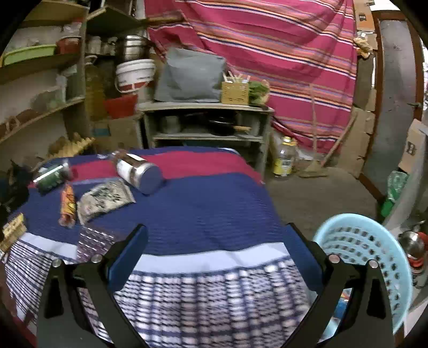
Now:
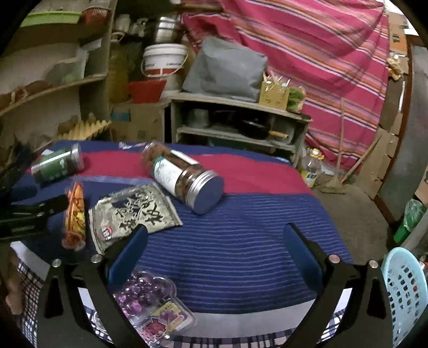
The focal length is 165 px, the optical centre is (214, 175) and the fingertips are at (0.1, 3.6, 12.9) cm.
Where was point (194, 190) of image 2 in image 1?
[137, 178]
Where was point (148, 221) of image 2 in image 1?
[112, 201]
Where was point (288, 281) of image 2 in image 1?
[197, 234]
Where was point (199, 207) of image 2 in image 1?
[143, 189]
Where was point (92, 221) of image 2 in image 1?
[79, 207]
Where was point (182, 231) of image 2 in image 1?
[133, 206]
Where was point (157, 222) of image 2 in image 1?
[118, 201]
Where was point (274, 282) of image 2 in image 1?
[185, 235]
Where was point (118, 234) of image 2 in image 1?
[94, 211]
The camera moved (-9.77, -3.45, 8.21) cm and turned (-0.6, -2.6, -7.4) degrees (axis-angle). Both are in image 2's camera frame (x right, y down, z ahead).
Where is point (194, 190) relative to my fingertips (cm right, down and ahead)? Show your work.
Same point in image 1: (137, 178)
Lens distortion: too large to triangulate
Depth ≈ 18.8 cm
Right of the camera = (x - centre x) * depth / focal length = (194 - 214) * 18.8 / 165 = -2.3 cm
Down from the camera = (y - centre y) * depth / focal length = (190 - 175) * 18.8 / 165 = 1.7 cm
Offset = (right, down, depth) - fingertips = (-2.3, 1.7, 18.8) - (0.1, 3.6, 12.9) = (-2.4, -1.9, 5.9) cm
Is that point where the fingertips would close? no
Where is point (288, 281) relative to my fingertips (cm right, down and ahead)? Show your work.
Same point in image 1: (197, 234)
Lens distortion: too large to triangulate
Depth ≈ 13.5 cm
Right of the camera ≈ 7.8 cm
Down from the camera ≈ 11.2 cm
Offset = (right, down, depth) - fingertips = (7.8, 11.2, 13.5) - (0.1, 3.6, 12.9) = (7.7, 7.6, 0.6) cm
Is that point where the fingertips would close? no
